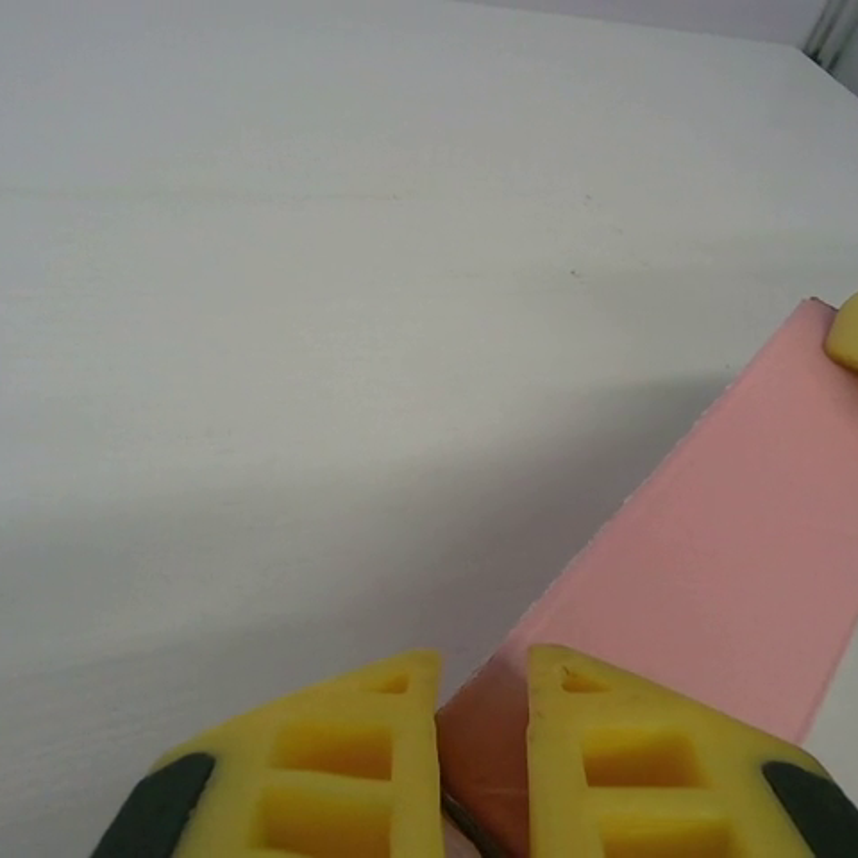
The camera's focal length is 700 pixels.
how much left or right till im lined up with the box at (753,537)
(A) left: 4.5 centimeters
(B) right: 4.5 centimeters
B
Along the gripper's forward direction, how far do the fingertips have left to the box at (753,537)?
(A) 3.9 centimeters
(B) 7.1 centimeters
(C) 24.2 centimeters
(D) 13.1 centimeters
A
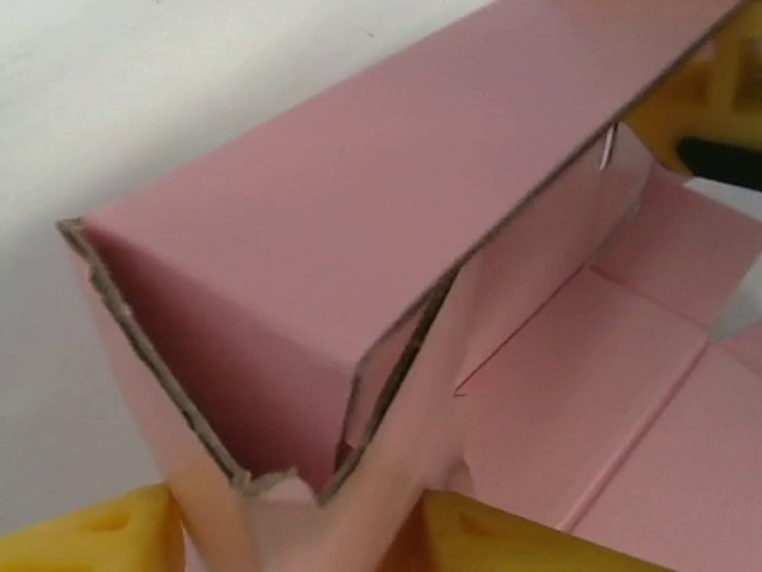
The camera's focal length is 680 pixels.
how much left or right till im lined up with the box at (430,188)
right: 1.2 centimeters
